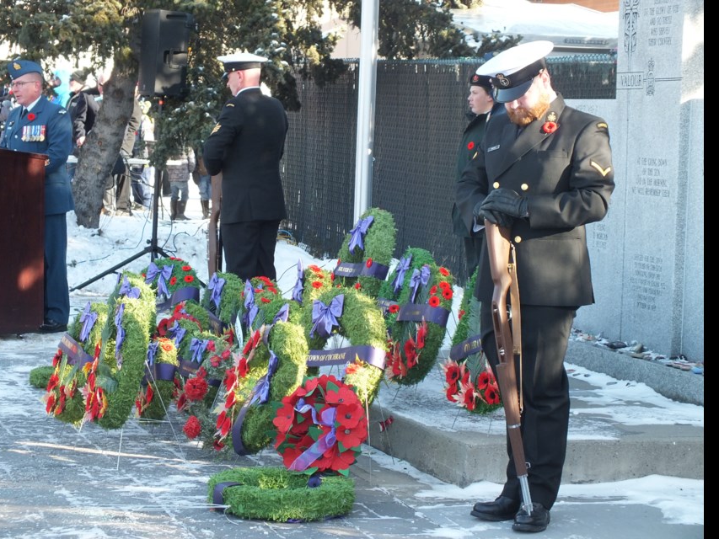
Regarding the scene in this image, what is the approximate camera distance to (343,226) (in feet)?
80.5

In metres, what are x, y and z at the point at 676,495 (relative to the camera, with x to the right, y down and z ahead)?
(1.41, 1.01, 9.14)

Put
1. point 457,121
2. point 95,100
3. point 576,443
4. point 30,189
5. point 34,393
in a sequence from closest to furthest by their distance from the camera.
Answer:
point 576,443 < point 34,393 < point 30,189 < point 457,121 < point 95,100

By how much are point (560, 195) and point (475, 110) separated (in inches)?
147

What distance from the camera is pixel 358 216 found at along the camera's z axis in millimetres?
16228

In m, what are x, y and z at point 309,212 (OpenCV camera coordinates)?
(-0.64, -0.74, 26.51)

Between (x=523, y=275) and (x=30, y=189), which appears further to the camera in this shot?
(x=30, y=189)

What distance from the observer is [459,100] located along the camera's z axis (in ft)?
65.7

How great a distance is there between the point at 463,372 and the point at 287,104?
1365 centimetres

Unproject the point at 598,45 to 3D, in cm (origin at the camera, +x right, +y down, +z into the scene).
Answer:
(268, -253, 2307)

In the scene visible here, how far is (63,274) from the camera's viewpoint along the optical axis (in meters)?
16.4

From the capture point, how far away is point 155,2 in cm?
2014

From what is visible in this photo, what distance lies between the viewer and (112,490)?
9022 mm

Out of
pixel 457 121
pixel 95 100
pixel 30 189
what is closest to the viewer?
pixel 30 189

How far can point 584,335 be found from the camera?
14588 millimetres

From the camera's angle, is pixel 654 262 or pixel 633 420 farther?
pixel 654 262

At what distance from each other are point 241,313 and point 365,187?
18.1 feet

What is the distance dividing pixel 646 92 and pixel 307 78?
39.2 ft

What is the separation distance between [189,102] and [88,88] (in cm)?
730

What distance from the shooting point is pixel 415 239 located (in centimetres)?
2172

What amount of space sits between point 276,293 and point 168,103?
35.4ft

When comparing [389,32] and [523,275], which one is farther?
[389,32]

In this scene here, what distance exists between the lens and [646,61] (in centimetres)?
1344
